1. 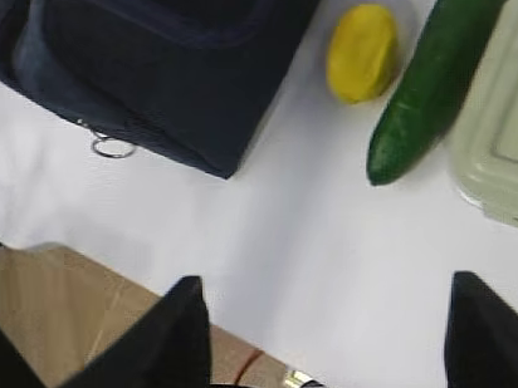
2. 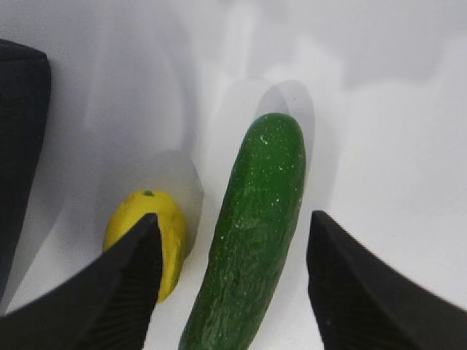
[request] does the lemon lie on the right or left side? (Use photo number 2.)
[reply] Left
